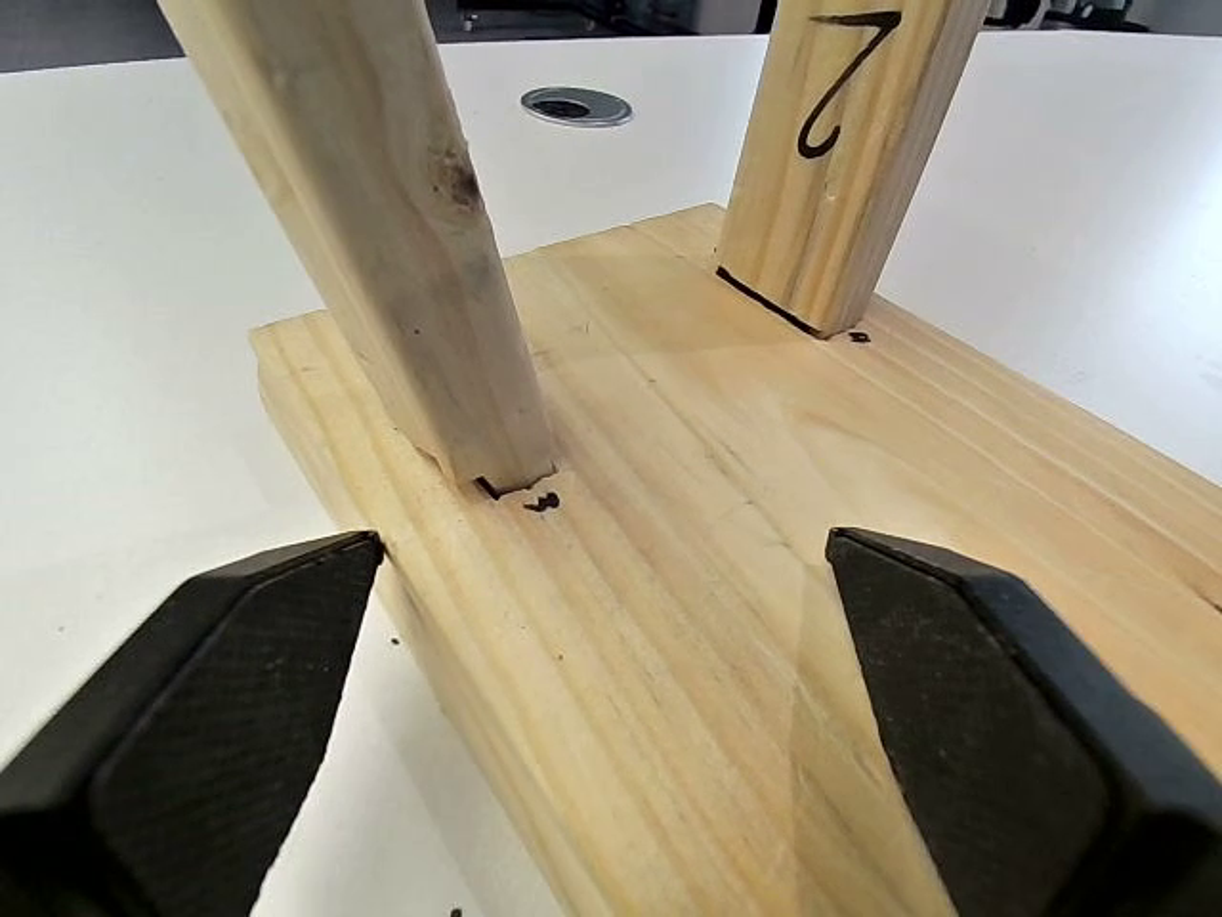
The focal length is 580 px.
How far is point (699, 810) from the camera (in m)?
0.083
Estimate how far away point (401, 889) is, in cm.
8.6
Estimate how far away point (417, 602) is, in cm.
10.0
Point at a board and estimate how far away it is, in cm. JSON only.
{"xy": [625, 629], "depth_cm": 9.8}
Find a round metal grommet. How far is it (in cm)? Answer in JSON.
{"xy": [569, 106], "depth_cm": 29.9}
